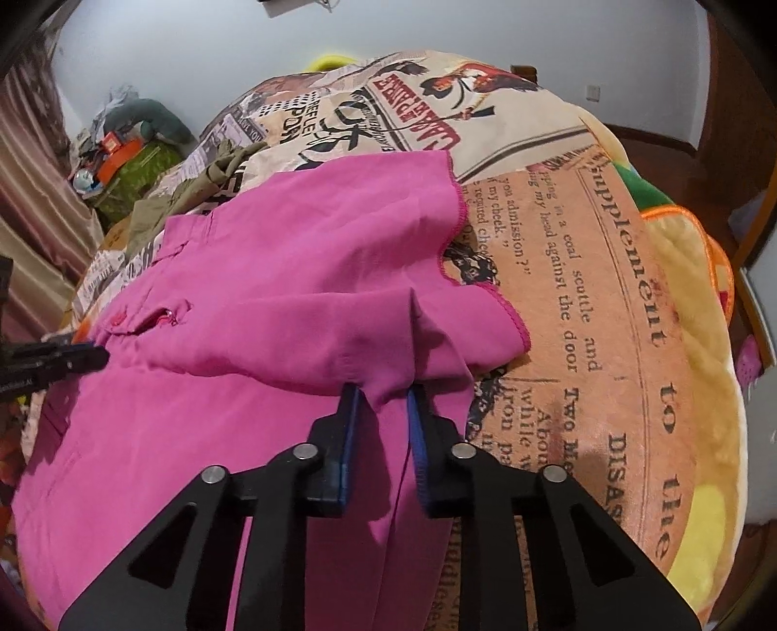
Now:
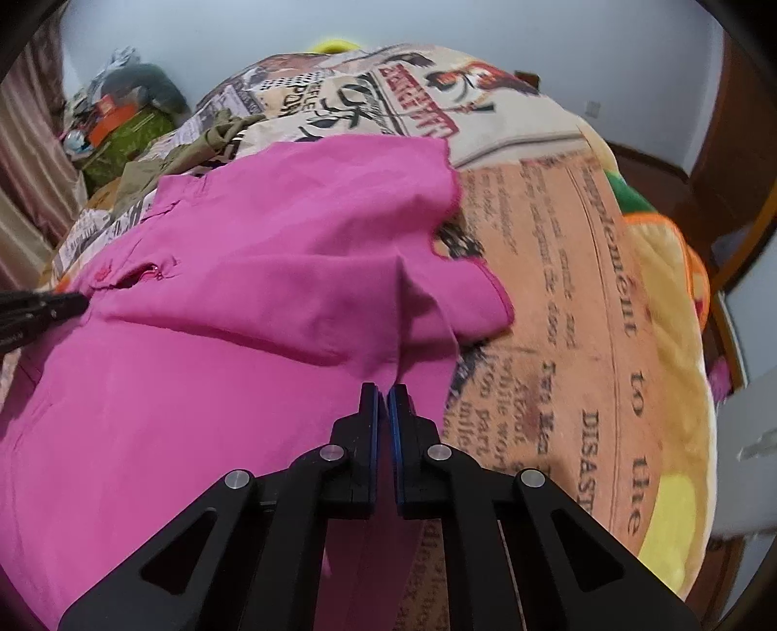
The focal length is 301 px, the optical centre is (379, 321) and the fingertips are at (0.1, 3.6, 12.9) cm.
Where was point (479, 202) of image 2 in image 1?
[488, 218]
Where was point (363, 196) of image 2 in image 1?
[367, 222]
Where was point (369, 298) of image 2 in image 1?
[382, 334]
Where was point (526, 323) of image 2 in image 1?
[544, 348]
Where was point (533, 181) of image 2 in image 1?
[542, 188]
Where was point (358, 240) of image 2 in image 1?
[365, 271]
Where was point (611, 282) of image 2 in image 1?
[632, 289]
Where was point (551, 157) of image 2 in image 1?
[559, 159]
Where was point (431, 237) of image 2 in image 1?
[441, 260]
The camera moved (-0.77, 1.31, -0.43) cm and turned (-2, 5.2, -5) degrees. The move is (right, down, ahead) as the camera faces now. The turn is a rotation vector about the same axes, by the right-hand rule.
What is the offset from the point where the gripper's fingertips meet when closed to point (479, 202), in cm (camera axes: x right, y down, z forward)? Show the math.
Match in image 1: (488, 218)
Lens distortion: too large to triangulate
Depth by eye ≈ 19.6 cm
Right of the camera ≈ 7.2 cm
Down from the camera ≈ -8.6 cm
From the fingertips = (right, down, depth) − fingertips = (7.2, -8.6, 19.6) − (0.1, 3.6, 12.9) = (7.1, -12.2, 6.7) cm
Would the fingertips close on that exact spot? no
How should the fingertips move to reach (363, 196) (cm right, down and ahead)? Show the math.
Match in image 1: (367, 222)
Lens distortion: too large to triangulate
Depth by eye ≈ 16.3 cm
Right of the camera ≈ -0.9 cm
Down from the camera ≈ -7.2 cm
From the fingertips = (right, down, depth) − fingertips = (-0.9, -7.2, 16.3) − (0.1, 3.6, 12.9) = (-1.0, -10.8, 3.4) cm
Would the fingertips close on that exact spot? no
